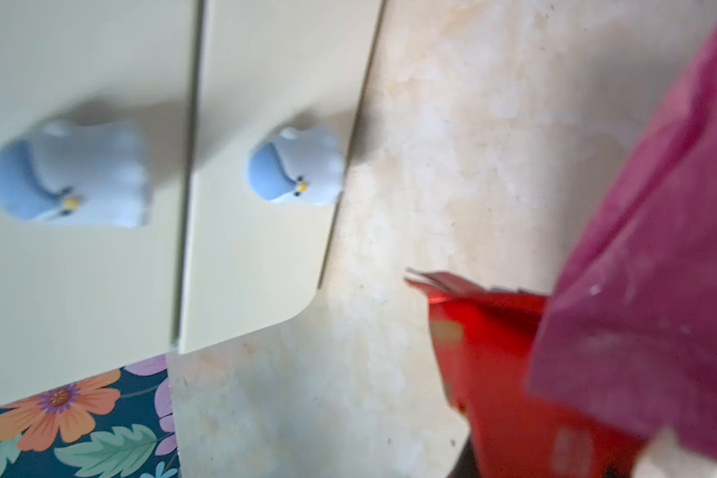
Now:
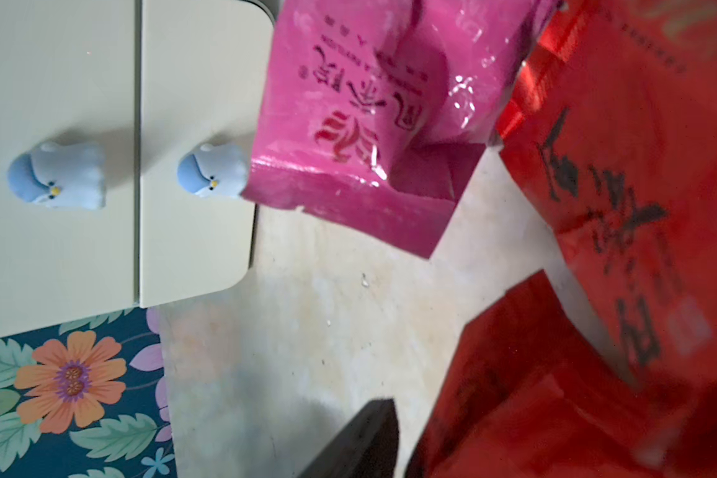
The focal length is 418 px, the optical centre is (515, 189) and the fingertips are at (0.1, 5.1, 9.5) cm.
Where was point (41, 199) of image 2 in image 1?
[48, 216]
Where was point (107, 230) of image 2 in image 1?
[142, 254]
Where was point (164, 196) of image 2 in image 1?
[224, 202]
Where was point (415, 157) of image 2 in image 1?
out of view
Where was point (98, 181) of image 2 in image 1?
[139, 187]
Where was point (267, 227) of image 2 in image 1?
[351, 241]
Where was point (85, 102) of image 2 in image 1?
[116, 57]
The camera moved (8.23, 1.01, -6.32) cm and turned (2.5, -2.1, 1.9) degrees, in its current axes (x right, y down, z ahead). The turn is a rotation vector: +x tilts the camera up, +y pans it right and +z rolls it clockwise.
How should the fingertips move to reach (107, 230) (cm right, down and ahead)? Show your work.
In image 1: (142, 254)
Lens distortion: small
Without the rotation = (142, 254) rotated by (-2.5, 2.1, -1.9) degrees = (168, 282)
Parallax in x = 168 - 107 = 61 px
Pixels from centre = 168 - 515 = -347 px
Depth = (focal length * move right - pixels from centre * move ahead) / parallax = (418 * 8.23 - (-347) * (-6.32)) / 61 = (3440.14 - 2193.04) / 61 = 1247.1 / 61 = 20.4 cm
Right of the camera = (x - centre x) * depth / focal length = (107 - 515) * 20.4 / 418 = -19.9 cm
Down from the camera = (y - centre y) * depth / focal length = (230 - 189) * 20.4 / 418 = 2.0 cm
Offset = (right, down, depth) - fingertips = (-19.9, 2.0, 20.4) - (0.1, 5.1, 9.5) = (-20.0, -3.1, 10.9) cm
Between the fingers? no
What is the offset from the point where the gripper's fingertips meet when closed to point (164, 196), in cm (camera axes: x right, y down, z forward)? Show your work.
In image 1: (224, 202)
Lens distortion: small
Without the rotation = (224, 202) rotated by (-2.5, 2.1, -1.9) degrees = (246, 229)
Parallax in x = 246 - 164 = 82 px
Pixels from centre = 246 - 515 = -269 px
Depth = (focal length * move right - pixels from centre * move ahead) / parallax = (418 * 8.23 - (-269) * (-6.32)) / 82 = (3440.14 - 1700.08) / 82 = 1740.06 / 82 = 21.2 cm
Right of the camera = (x - centre x) * depth / focal length = (164 - 515) * 21.2 / 418 = -17.8 cm
Down from the camera = (y - centre y) * depth / focal length = (196 - 189) * 21.2 / 418 = 0.4 cm
Offset = (right, down, depth) - fingertips = (-17.8, 0.4, 21.2) - (0.1, 5.1, 9.5) = (-17.9, -4.7, 11.7) cm
Between the fingers? no
